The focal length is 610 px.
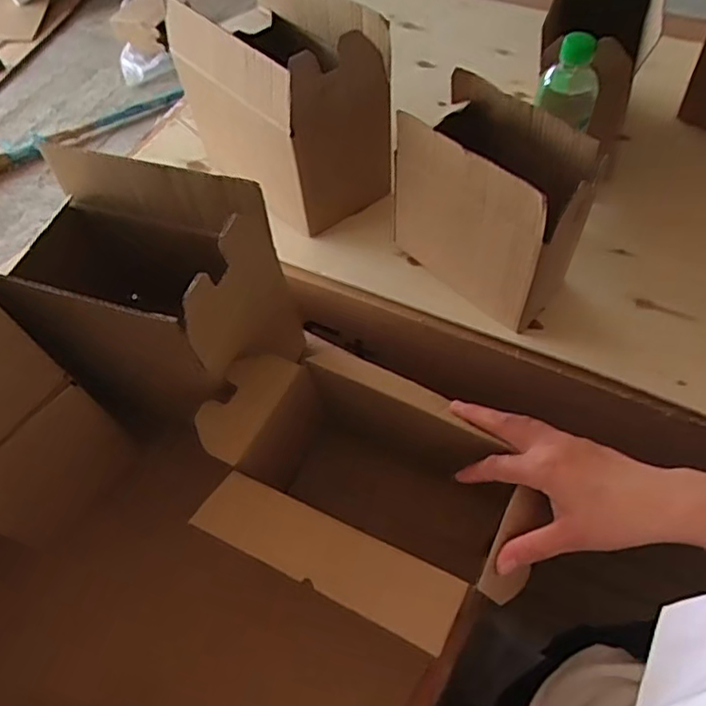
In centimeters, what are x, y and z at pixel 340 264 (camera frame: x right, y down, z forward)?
(-1.5, -10.8, 75.1)

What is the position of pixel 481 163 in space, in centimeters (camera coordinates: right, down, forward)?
(11.7, -17.2, 55.6)

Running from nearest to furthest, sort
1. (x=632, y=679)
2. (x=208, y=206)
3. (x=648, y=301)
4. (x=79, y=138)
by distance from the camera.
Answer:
1. (x=632, y=679)
2. (x=208, y=206)
3. (x=648, y=301)
4. (x=79, y=138)

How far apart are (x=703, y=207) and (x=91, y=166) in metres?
0.71

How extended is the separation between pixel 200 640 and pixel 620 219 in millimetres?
670

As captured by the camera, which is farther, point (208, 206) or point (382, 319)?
point (382, 319)

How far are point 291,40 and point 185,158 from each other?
24.6cm

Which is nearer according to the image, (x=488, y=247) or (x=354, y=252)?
(x=488, y=247)

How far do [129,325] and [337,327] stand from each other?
1.193 ft

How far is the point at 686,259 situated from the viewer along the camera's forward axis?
72.4 cm

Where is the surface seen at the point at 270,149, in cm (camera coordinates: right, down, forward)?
(-9.4, -23.1, 69.9)

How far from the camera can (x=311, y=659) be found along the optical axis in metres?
0.54

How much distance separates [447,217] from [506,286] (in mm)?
95

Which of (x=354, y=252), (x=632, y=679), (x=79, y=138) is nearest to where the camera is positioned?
(x=632, y=679)

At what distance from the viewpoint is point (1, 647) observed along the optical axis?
497 millimetres

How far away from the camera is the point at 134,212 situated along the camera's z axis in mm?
582

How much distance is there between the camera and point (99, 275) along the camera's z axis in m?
0.72

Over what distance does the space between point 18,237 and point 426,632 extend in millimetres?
2157

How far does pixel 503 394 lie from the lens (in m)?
0.70

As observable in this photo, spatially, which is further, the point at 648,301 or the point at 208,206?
the point at 648,301

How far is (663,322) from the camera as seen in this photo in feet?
2.17

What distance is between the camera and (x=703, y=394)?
0.61 metres

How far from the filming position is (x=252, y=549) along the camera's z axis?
409 millimetres
